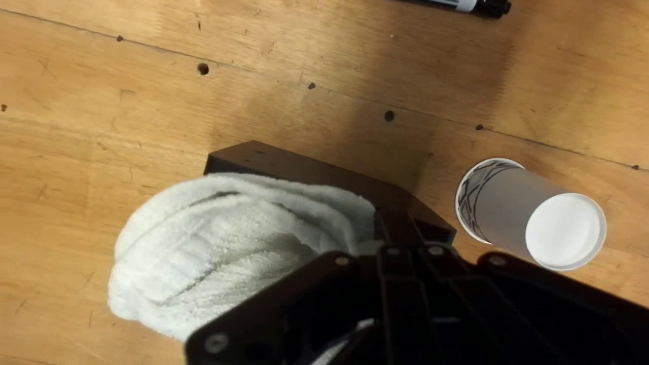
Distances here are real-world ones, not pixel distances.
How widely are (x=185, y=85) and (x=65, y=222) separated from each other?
0.530 feet

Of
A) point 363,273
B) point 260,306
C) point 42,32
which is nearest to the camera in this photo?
point 260,306

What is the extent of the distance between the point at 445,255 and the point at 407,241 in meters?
0.016

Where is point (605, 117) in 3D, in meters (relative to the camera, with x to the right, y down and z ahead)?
(0.239, -0.058, 0.318)

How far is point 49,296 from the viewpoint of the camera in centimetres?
33.6

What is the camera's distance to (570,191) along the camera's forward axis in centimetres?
23.4

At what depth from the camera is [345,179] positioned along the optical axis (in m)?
0.279

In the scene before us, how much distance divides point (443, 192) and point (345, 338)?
0.233 meters

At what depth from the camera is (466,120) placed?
317mm

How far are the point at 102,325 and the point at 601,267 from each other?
46.1 cm

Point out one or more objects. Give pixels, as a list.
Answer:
- towel [203,259]

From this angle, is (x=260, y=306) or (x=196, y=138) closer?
(x=260, y=306)

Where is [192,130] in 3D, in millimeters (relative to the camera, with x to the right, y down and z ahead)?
(-112, -46, 314)

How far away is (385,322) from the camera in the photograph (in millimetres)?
86

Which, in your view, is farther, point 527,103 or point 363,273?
point 527,103

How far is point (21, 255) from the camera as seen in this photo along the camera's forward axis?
329 mm

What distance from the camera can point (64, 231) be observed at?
326mm

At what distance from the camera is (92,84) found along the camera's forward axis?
0.306m
